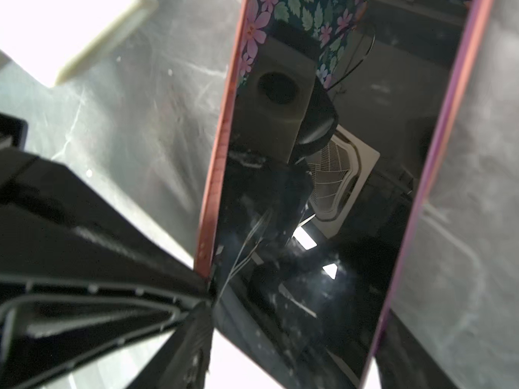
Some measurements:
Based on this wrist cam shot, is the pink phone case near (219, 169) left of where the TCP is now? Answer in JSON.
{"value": true}

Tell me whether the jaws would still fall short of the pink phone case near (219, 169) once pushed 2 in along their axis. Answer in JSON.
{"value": false}

